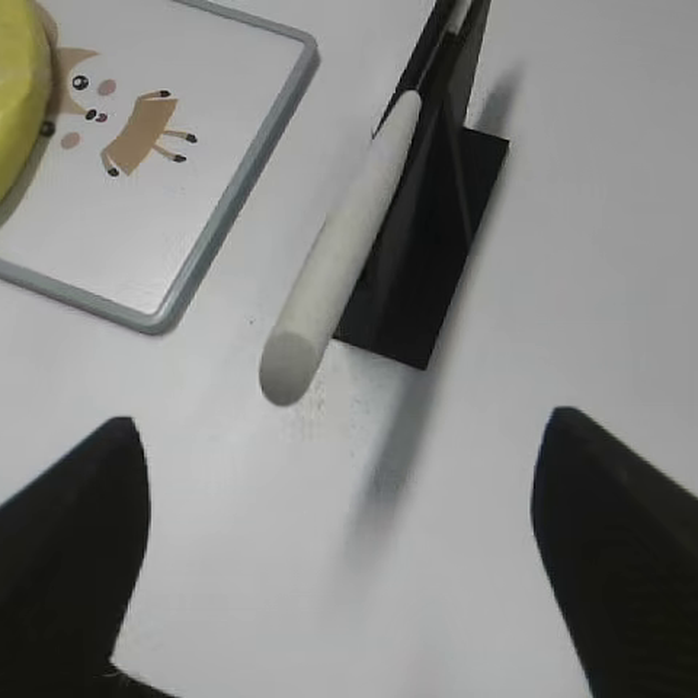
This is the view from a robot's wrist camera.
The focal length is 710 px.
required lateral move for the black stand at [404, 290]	Right.
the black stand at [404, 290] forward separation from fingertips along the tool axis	255 mm.
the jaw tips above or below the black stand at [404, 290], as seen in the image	Below.
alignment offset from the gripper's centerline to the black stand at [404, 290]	Right by 37 mm, then down by 69 mm.
